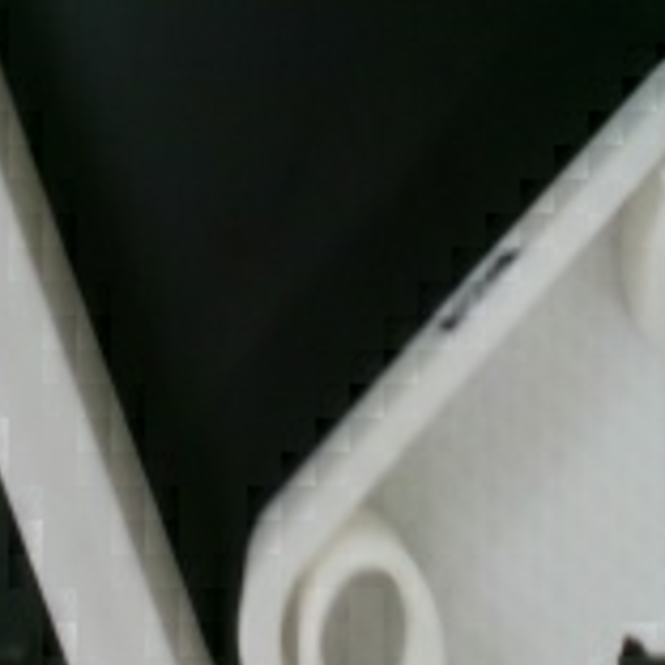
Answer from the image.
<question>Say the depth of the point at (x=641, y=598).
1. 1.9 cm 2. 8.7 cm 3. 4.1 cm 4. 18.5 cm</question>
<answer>4</answer>
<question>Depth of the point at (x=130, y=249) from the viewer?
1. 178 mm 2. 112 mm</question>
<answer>1</answer>
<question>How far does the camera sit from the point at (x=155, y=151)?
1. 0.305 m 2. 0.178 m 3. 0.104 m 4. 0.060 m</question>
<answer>2</answer>
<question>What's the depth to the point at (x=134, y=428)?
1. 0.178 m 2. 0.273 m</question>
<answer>1</answer>
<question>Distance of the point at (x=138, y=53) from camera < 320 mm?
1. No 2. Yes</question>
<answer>2</answer>
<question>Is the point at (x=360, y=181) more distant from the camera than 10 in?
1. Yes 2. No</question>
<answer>2</answer>
